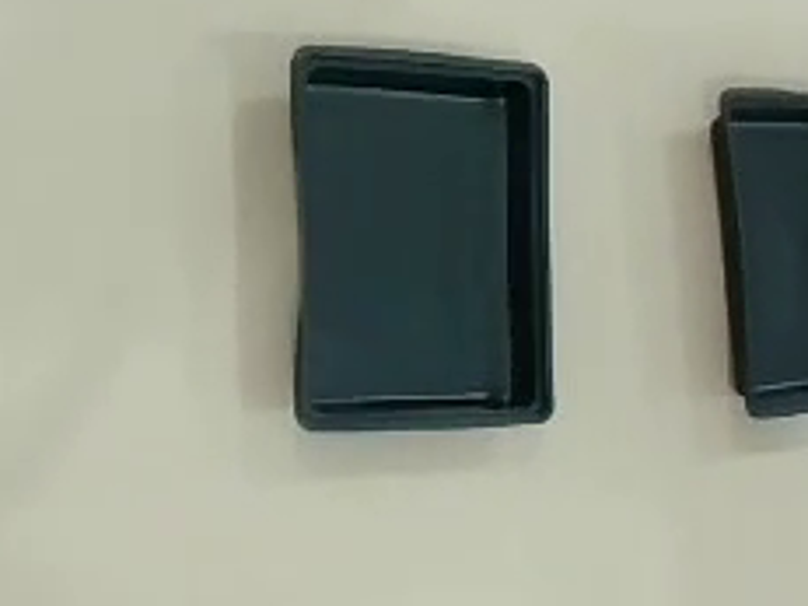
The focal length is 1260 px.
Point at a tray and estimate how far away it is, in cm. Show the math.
Location: (421, 152)
Edge pixels: (419, 52), (424, 427)
Apparent span = √((424 - 419)² + (427 - 52)²) = 375 px
Real span ≈ 19.1 cm
Depth = focal length · real span / apparent span = 1260 · 19.1 / 375 = 64.2 cm
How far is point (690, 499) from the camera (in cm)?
72.6
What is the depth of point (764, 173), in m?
0.739
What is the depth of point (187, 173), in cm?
61.2
